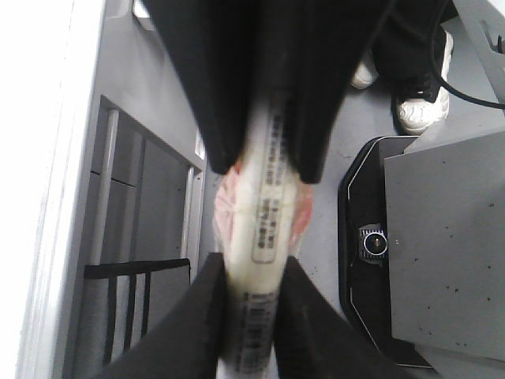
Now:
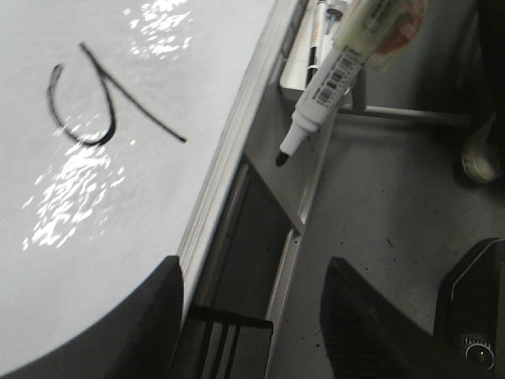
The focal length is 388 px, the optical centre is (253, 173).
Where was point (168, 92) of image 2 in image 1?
out of view
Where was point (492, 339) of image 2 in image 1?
[384, 226]
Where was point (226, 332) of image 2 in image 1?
[134, 281]
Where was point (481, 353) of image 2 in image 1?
[376, 240]
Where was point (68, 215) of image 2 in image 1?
out of view
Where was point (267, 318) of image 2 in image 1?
[182, 257]
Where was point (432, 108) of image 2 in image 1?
hidden
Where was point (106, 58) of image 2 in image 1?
out of view
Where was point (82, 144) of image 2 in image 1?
out of view
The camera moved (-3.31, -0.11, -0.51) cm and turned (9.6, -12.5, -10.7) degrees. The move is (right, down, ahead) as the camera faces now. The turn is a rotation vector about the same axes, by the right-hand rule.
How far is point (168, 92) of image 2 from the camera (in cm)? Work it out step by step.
In image 1: out of view, so can't triangulate
Depth by eye ≈ 27.4 cm
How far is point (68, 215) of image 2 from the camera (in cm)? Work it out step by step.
In image 1: out of view, so can't triangulate
Depth by eye ≈ 23.1 cm
